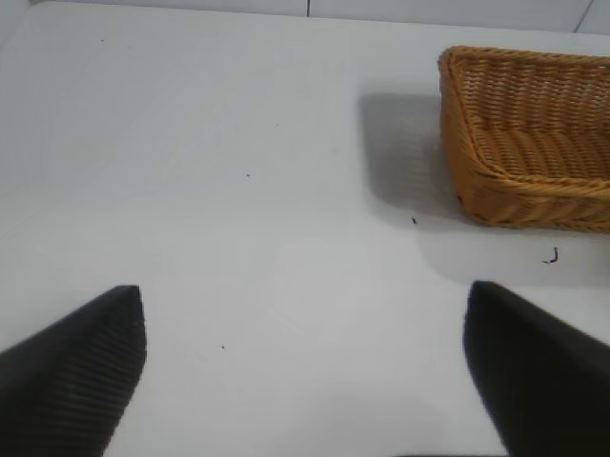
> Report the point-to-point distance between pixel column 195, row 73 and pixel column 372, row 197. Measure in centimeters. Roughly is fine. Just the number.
27
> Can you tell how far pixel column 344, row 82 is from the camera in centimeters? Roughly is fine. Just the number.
60
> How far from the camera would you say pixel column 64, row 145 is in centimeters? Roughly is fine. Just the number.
50
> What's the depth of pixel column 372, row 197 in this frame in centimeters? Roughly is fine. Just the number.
49
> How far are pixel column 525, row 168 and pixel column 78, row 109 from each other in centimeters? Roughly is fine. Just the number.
47
